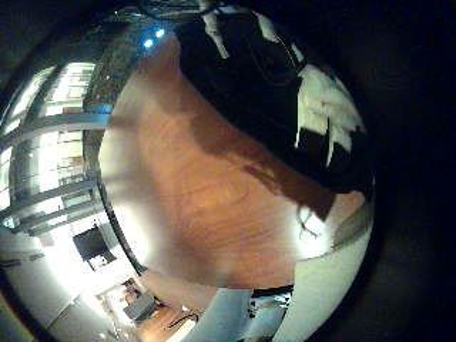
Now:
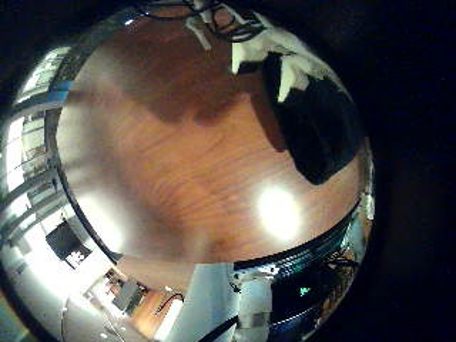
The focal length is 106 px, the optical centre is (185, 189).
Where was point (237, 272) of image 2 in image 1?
[254, 299]
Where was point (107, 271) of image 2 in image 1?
[127, 280]
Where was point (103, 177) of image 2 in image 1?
[143, 202]
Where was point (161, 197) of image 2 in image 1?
[192, 227]
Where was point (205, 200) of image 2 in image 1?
[229, 234]
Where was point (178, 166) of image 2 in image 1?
[208, 205]
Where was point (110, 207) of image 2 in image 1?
[146, 227]
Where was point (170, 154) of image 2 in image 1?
[201, 195]
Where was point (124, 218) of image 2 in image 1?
[157, 238]
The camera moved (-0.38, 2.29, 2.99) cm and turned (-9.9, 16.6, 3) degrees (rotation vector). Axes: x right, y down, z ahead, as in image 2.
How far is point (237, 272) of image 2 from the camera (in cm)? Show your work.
In image 1: (254, 299)
Lens distortion: too large to triangulate
Depth ≈ 22.9 cm
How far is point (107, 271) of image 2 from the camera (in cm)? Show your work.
In image 1: (127, 280)
Lens distortion: too large to triangulate
Depth ≈ 420.0 cm
